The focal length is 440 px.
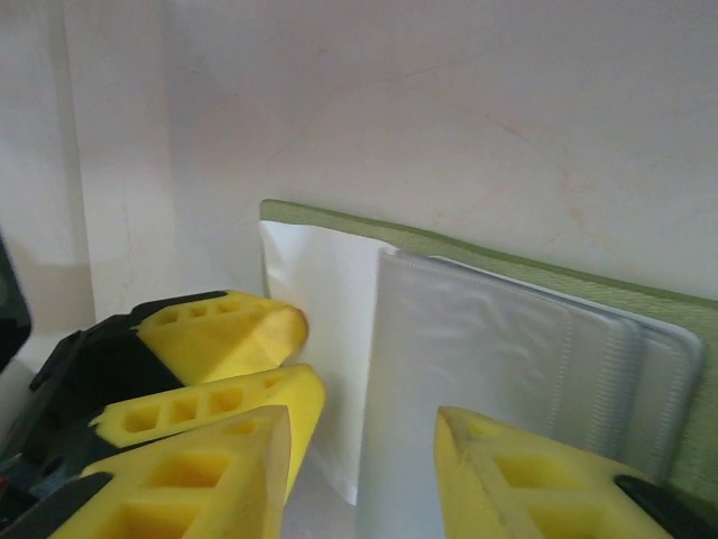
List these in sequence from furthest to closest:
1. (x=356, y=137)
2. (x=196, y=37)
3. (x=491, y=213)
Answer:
(x=196, y=37)
(x=356, y=137)
(x=491, y=213)

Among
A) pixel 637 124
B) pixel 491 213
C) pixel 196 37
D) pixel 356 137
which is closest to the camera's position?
pixel 637 124

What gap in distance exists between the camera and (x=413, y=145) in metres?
0.130

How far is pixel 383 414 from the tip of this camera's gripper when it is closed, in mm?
62

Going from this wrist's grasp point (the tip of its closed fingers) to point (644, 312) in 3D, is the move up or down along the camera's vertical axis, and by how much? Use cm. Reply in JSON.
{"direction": "up", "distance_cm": 2.5}

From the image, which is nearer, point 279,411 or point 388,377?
point 279,411

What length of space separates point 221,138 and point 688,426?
0.715ft

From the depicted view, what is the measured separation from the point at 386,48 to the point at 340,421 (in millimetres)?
134

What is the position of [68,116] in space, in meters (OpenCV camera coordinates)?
(-0.361, -0.192, 0.547)

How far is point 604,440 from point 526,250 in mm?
46

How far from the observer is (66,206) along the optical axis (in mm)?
559

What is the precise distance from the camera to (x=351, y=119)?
0.487 ft

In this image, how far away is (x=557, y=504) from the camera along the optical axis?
0.059m

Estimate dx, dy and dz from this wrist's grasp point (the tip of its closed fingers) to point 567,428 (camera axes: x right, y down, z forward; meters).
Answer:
(0.048, 0.004, 0.010)

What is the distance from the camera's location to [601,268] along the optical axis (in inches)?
3.70

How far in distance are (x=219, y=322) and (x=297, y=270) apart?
38mm

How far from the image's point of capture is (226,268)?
24.0 centimetres

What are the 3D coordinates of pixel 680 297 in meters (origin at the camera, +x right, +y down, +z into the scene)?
(0.062, 0.005, 0.083)

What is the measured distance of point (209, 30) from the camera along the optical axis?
0.732ft

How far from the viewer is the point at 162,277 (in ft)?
1.088

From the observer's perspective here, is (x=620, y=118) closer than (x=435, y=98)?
Yes

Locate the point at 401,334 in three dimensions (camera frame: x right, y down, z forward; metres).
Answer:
(0.014, 0.021, 0.142)

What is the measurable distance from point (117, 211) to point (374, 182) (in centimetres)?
36.1

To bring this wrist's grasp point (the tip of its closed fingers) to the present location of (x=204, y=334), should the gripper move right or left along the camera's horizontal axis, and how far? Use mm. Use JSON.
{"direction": "left", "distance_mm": 60}

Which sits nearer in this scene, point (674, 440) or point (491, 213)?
point (674, 440)

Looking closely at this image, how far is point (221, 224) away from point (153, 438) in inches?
5.54

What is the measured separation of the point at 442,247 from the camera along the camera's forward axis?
12.5 centimetres
